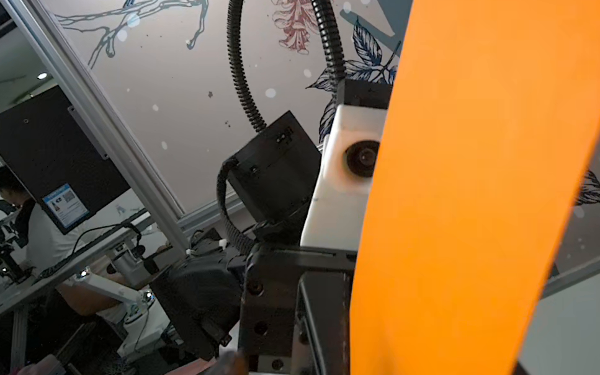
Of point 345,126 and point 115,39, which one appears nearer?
point 345,126

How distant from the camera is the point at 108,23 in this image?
26.41 inches

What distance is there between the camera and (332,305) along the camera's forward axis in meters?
0.180

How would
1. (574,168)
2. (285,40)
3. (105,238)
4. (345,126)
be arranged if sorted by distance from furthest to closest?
(105,238)
(285,40)
(345,126)
(574,168)

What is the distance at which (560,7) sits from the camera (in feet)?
0.164

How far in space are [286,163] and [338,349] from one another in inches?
4.87

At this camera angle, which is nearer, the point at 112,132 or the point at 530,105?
the point at 530,105

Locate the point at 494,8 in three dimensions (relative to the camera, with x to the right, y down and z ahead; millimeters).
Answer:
(33, -28, 65)

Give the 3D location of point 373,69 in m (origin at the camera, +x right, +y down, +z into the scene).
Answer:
(0.122, -0.179, 0.653)

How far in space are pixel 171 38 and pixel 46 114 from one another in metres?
0.312

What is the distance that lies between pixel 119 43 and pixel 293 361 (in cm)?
62.2

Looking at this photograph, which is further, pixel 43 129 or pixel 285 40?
pixel 43 129

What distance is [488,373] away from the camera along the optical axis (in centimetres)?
6.6

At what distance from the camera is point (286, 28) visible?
2.122ft

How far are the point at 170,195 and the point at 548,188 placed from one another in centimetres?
76.5

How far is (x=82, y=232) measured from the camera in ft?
3.135

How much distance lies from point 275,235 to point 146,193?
0.528 m

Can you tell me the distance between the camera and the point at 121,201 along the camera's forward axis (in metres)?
0.956

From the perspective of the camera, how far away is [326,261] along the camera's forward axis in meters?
0.200

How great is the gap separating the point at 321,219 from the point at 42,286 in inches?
35.56

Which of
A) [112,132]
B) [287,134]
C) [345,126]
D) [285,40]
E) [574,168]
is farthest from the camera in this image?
[112,132]

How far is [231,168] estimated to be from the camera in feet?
0.892

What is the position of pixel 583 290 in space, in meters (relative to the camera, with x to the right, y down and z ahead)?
(0.457, 0.155, 0.638)
